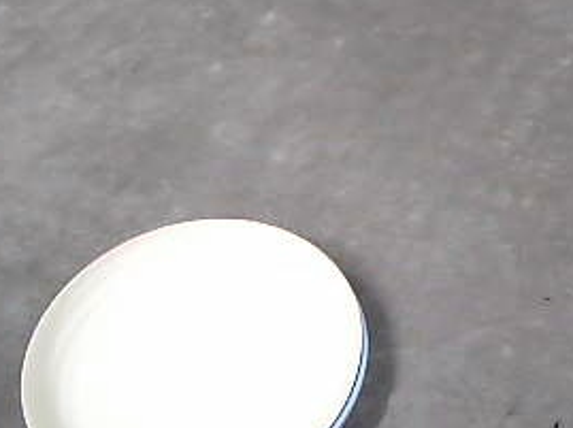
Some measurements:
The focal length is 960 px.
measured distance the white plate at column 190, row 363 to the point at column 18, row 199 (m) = 0.248
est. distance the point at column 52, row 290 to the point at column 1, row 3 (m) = 0.415
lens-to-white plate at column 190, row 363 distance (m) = 0.569
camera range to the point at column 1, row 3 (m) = 0.964
